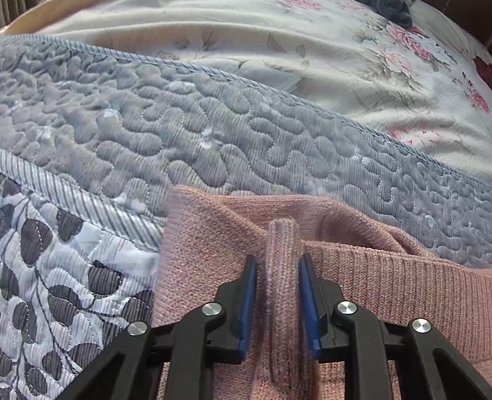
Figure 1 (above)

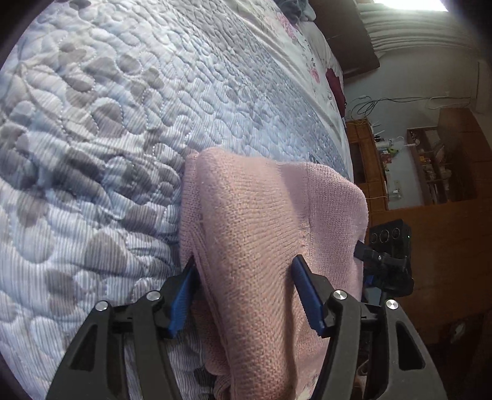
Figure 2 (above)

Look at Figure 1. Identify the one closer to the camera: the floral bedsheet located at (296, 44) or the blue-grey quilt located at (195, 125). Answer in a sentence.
The nearer one is the blue-grey quilt.

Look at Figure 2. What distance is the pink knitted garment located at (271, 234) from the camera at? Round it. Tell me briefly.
Looks like 11 cm.

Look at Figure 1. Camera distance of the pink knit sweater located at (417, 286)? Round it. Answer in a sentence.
I'd say 12 cm.

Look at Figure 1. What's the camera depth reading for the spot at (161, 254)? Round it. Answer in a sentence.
It's 12 cm away.

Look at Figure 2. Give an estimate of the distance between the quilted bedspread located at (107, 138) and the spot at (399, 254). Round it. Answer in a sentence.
It's about 36 cm.

